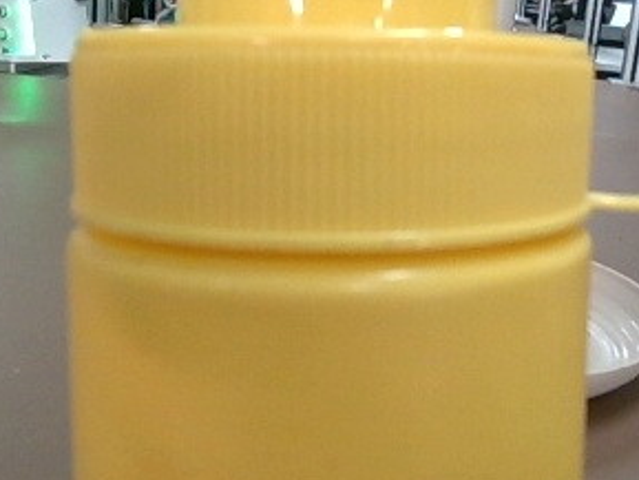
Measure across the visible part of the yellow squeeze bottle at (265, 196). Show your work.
Actual size: about 5.1 cm
Endpoints: (72, 194), (589, 200)
Apparent size = sqrt((589 - 72)^2 + (200 - 194)^2) = 517 px
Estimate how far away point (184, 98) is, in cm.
7.3
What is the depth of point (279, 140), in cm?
7.2
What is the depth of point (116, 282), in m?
0.078
